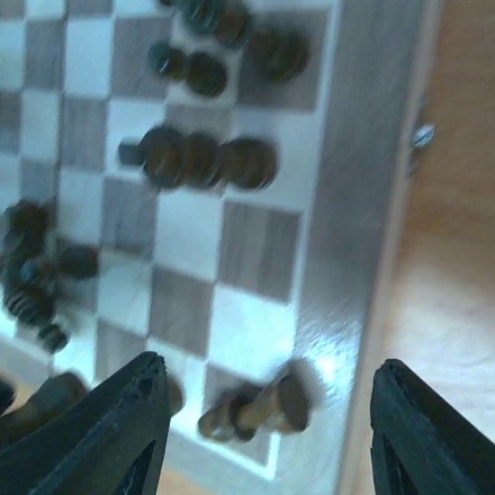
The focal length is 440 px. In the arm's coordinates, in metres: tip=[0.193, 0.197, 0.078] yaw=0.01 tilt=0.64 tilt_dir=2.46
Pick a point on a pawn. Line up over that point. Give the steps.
Pawn: at (199, 70)
Spot straight below the gripper: (349, 317)
Gap right in the image ≈ -0.044 m
Gap up in the image ≈ 0.076 m
Image right, in the arm's axes = (cos(yaw), sin(yaw)) = (cos(0.01), sin(0.01)) = (1.000, 0.010)
Image up, in the arm's axes = (-sin(yaw), cos(yaw)) = (-0.010, 1.000)
Move = gap right × image right + gap up × image up = -0.044 × (1.000, 0.010) + 0.076 × (-0.010, 1.000) = (-0.045, 0.076) m
Goal = tip + move = (0.193, 0.197) + (-0.045, 0.076) = (0.148, 0.273) m
Distance to move = √((-0.045)² + 0.076²) = 0.088 m
Lined up before moving (within 0.02 m)? 0.088 ≥ 0.02, so no
